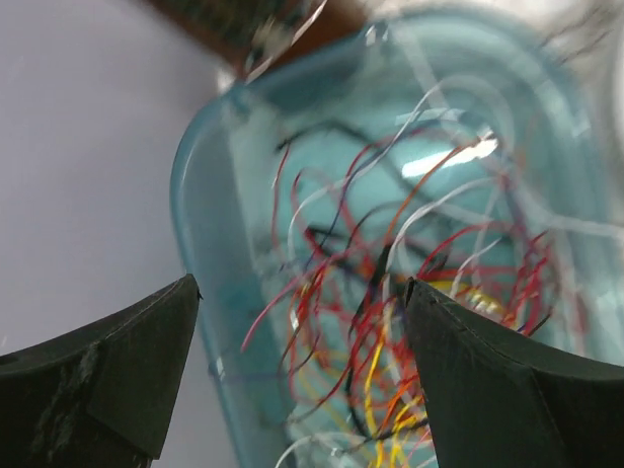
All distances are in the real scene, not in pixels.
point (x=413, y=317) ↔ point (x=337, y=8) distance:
18.6 cm.
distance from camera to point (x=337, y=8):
23.0 cm.
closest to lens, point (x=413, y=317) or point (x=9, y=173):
Point (x=413, y=317).
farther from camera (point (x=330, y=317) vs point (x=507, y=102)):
Point (x=330, y=317).
